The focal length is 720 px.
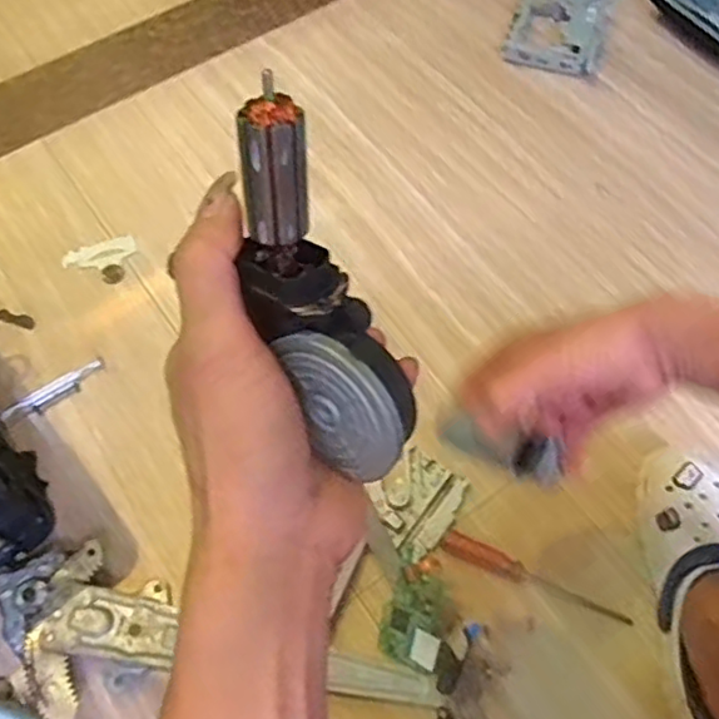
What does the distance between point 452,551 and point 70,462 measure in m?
0.43

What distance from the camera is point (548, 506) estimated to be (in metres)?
0.77

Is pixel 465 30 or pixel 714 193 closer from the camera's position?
pixel 714 193

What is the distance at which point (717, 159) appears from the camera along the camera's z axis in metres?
0.98

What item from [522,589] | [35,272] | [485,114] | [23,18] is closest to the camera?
[522,589]

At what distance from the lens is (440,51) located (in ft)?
3.56

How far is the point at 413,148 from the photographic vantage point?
100.5 cm

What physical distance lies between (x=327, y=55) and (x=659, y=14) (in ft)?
1.64

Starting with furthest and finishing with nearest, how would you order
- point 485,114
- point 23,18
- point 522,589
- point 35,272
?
point 23,18
point 485,114
point 35,272
point 522,589

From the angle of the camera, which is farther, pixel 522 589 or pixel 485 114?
pixel 485 114

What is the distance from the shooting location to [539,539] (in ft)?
2.44

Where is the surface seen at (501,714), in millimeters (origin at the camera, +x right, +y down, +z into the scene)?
(131, 327, 669)

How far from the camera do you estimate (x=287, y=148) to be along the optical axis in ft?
0.72

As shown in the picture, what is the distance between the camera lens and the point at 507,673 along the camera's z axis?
0.69 metres

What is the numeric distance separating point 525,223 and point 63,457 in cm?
63.8

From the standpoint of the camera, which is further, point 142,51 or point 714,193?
point 142,51

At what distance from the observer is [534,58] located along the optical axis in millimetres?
1058

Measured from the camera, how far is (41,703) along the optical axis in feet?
2.13

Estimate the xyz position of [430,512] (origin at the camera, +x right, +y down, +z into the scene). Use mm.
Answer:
(73, 159, 751)

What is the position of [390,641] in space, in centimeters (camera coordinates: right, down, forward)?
(2.9, 27.0, 69.2)

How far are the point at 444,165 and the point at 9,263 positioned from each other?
591 mm

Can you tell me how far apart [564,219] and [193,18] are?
25.78 inches

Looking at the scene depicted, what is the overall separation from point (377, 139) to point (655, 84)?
41.0cm
